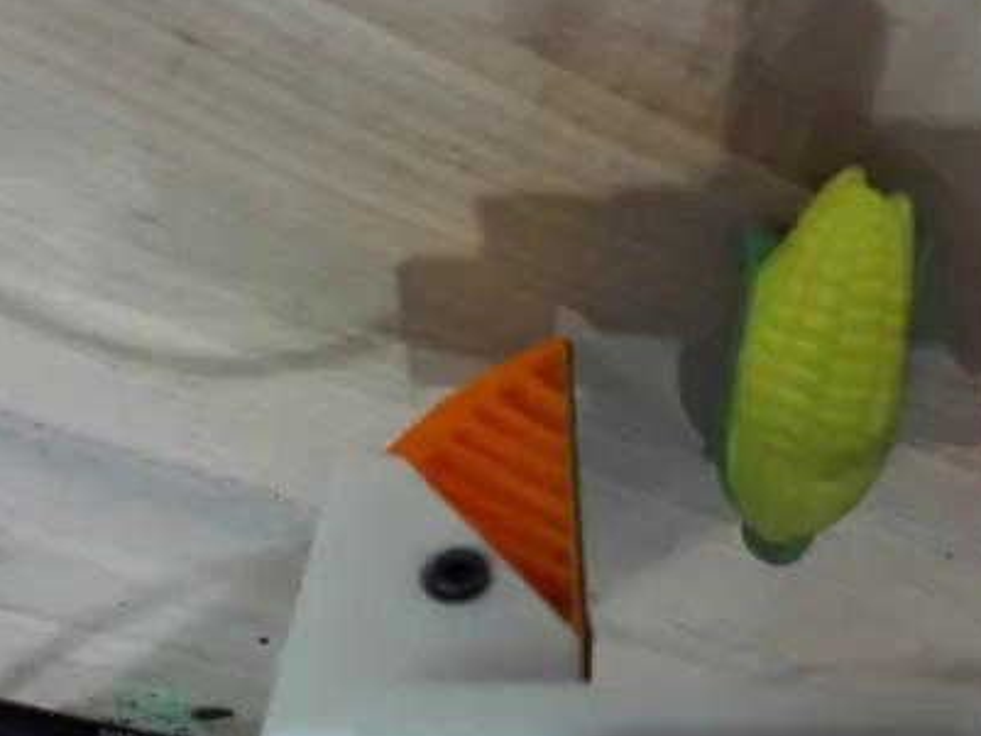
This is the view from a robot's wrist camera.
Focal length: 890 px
In this image, is the vegetable narrower than 1 centimeter?
No
depth from camera for the vegetable
17.1 centimeters
